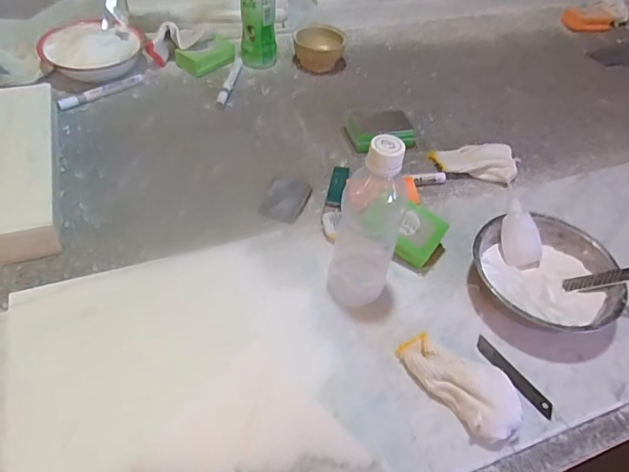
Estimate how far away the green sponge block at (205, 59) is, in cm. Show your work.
Edges: (177, 66), (235, 48)
True size: about 10.7 cm
Size in the image = sqrt((235 - 177)^2 + (66 - 48)^2) = 61 px
Focal length: about 480 px
Depth = focal length * true size / size in the image = 480 * 10.7 / 61 = 84.2 cm
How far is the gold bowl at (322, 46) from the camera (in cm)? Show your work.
Edges: (293, 47), (345, 47)
True size: about 9.5 cm
Size in the image = 345 - 293 = 52 px
Depth = focal length * true size / size in the image = 480 * 9.5 / 52 = 87.7 cm
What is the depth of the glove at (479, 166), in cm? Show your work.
Edges: (430, 153), (517, 169)
True size: about 13.4 cm
Size in the image = sqrt((517 - 430)^2 + (169 - 153)^2) = 88 px
Depth = focal length * true size / size in the image = 480 * 13.4 / 88 = 73.1 cm
